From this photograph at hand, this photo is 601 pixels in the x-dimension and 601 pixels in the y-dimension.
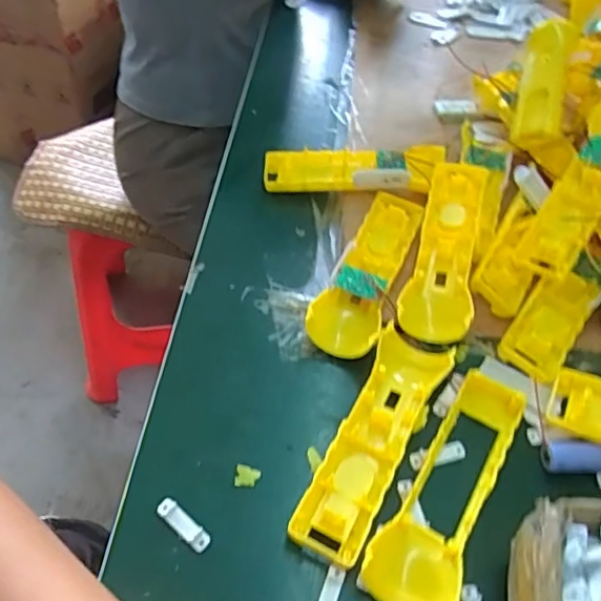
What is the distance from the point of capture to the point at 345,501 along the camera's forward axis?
362mm

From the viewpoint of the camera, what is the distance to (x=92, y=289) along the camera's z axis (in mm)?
1174

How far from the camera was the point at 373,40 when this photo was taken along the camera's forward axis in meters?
0.745

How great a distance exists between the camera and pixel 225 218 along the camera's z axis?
541 millimetres

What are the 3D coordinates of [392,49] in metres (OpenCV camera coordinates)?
(0.111, -0.303, 0.733)

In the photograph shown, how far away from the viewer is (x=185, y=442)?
39.3cm

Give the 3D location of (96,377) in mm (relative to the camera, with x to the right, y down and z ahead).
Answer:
(-418, 158, 1242)

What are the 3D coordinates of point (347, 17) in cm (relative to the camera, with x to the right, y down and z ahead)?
(6.1, -36.7, 78.7)

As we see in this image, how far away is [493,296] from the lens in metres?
0.461

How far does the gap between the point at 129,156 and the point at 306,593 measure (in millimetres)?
665

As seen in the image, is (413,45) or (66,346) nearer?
(413,45)

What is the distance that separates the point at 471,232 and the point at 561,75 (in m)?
0.212

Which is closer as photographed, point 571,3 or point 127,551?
point 127,551

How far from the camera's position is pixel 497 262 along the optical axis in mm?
468

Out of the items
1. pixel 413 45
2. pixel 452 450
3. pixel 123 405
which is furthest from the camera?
pixel 123 405

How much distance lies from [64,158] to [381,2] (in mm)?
562

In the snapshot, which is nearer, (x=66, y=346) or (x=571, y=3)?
(x=571, y=3)

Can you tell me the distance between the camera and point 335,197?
54.9 centimetres

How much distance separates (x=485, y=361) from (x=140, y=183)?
22.95 inches

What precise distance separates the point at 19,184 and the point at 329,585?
86.7 centimetres

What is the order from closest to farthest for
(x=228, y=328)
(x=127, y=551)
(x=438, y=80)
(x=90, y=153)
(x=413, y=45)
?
(x=127, y=551) < (x=228, y=328) < (x=438, y=80) < (x=413, y=45) < (x=90, y=153)

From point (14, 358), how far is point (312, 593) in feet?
3.733

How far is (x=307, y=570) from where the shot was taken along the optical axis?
0.358 m
